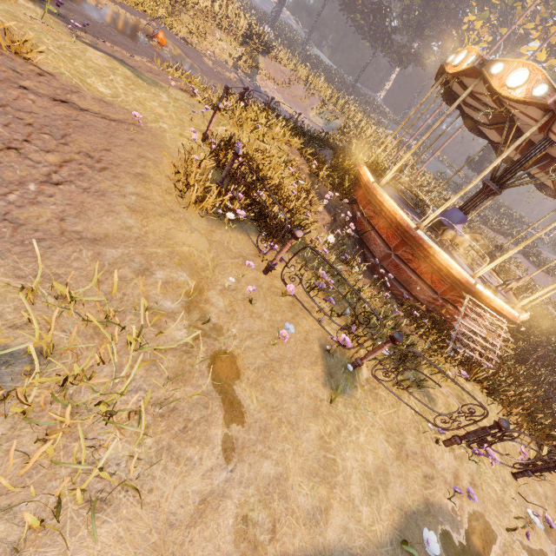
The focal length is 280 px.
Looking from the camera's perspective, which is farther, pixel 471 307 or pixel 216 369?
pixel 471 307

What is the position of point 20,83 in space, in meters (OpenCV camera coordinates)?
(-3.76, -2.84, 4.06)

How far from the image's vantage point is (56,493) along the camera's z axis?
1596mm

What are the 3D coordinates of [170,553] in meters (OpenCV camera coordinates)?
(-0.74, 1.90, 1.92)

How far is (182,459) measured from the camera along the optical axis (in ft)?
7.51

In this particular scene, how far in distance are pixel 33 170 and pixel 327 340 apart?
4.47 metres

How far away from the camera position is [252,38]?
820 inches

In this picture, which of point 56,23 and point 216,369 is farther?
point 56,23

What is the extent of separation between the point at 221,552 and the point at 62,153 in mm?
4741

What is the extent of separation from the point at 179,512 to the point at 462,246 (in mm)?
8637

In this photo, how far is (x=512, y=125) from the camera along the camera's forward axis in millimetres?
9477

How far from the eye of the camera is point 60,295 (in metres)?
2.51

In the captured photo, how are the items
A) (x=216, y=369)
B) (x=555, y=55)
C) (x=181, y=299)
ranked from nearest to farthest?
1. (x=216, y=369)
2. (x=181, y=299)
3. (x=555, y=55)

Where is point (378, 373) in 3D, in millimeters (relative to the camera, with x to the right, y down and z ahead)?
(1659, 1588, 4598)

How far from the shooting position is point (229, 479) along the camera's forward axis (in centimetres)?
242

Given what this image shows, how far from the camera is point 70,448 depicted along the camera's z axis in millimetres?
1917

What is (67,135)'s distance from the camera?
12.9 ft

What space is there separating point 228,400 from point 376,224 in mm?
7415

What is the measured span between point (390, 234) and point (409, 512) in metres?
6.72

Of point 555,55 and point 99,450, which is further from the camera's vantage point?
point 555,55

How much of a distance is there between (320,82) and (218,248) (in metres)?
26.9

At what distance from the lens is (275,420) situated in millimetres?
3016

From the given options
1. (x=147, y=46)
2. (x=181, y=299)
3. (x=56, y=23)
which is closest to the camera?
(x=181, y=299)
